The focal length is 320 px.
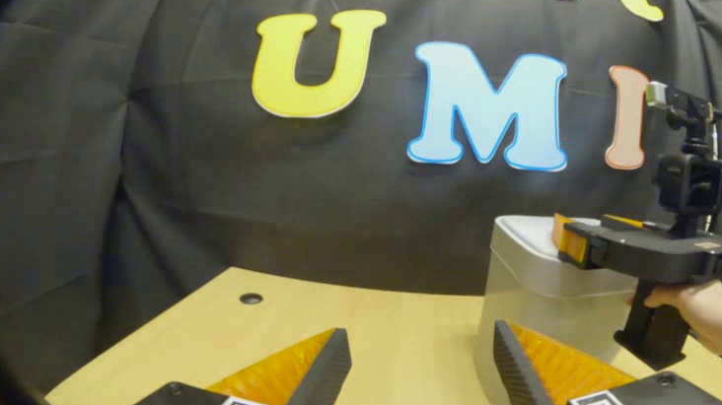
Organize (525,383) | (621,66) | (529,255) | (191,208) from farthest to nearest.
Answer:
(191,208), (621,66), (529,255), (525,383)

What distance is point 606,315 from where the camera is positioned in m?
0.286

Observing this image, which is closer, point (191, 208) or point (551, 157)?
point (551, 157)

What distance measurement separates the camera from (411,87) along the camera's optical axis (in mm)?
706

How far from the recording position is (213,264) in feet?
2.957

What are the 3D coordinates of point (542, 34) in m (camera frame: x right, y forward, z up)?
(0.452, 0.608, 0.501)

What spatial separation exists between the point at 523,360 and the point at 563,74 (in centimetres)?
79.8

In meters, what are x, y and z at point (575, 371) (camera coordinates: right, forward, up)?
(0.077, 0.083, -0.076)

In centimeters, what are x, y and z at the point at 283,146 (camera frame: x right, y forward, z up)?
(-20.1, 77.9, 16.0)

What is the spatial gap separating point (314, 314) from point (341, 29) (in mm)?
802

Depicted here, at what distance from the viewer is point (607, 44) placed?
56.3 cm

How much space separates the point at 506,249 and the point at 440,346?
325 millimetres

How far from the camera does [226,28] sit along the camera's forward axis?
0.745 metres

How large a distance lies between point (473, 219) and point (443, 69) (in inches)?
16.73

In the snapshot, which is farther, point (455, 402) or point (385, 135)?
point (385, 135)

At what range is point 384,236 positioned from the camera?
79.4 centimetres

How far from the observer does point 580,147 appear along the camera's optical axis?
641 mm

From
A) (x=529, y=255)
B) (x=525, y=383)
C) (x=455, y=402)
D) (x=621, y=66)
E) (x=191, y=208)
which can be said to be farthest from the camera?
(x=191, y=208)

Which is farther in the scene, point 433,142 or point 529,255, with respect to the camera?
point 433,142

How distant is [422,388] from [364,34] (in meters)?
0.886

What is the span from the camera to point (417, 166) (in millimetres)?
741

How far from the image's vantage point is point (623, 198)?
0.651m

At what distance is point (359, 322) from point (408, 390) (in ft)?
0.813
